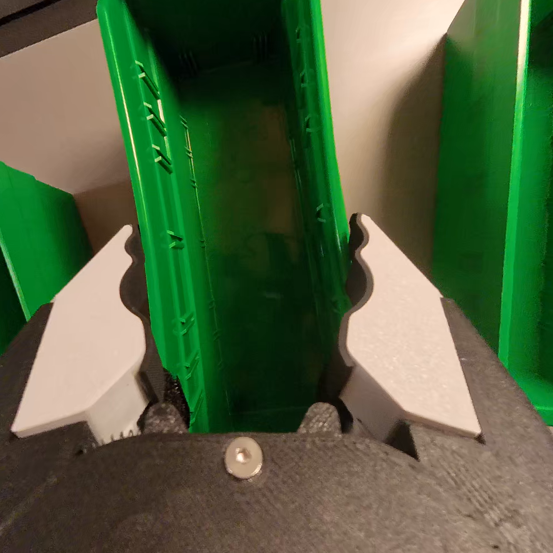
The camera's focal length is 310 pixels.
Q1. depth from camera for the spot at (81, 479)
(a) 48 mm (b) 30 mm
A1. a

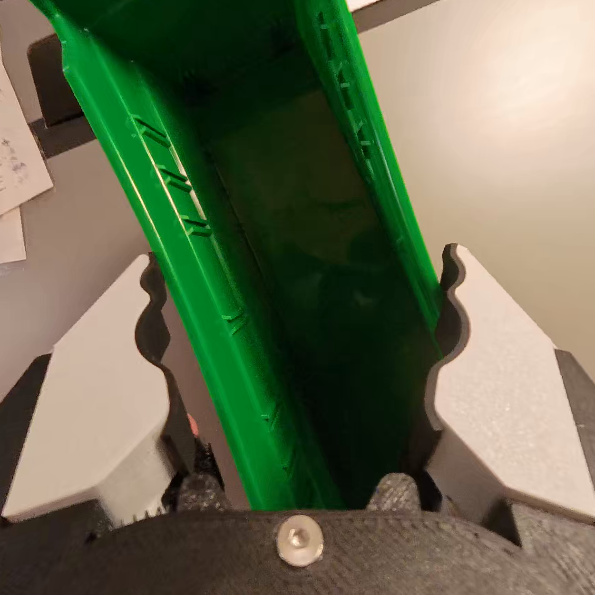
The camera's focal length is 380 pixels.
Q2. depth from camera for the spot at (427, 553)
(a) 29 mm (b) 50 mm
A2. b

